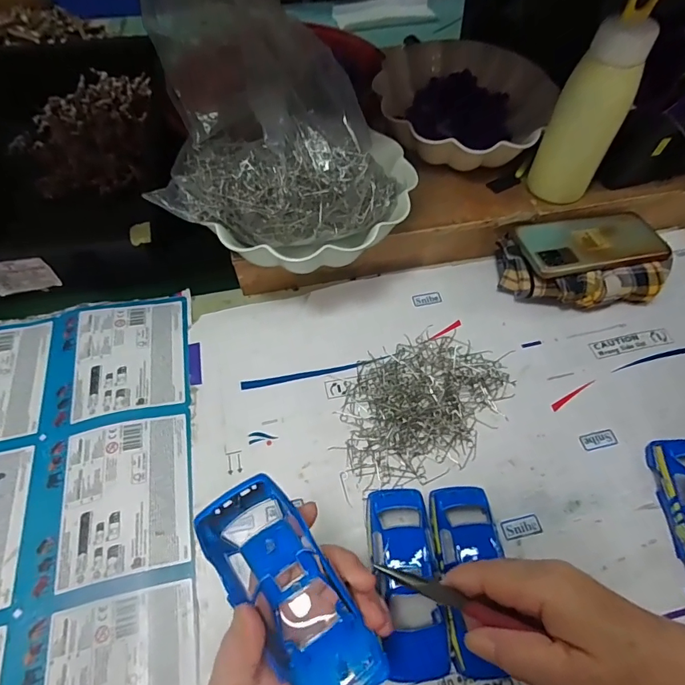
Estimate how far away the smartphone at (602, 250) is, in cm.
47.9
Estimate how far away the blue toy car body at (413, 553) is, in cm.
33.0
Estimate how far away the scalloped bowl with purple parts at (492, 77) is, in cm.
54.7
